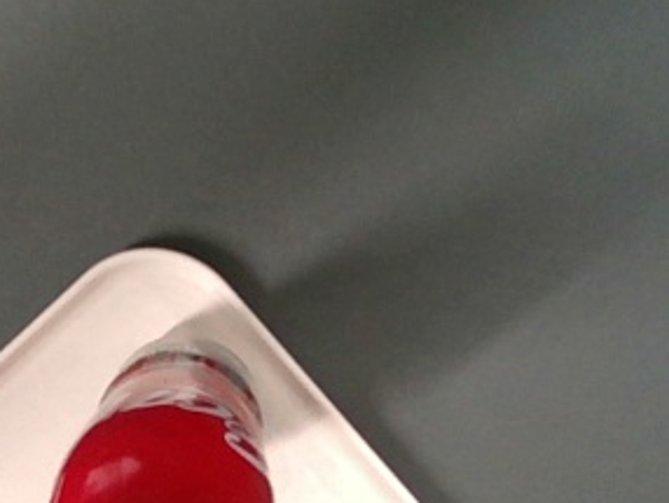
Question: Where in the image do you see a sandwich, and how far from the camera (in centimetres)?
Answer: Not in frame

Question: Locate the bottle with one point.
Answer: (153, 483)

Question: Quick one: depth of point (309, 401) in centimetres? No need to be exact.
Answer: About 31 cm

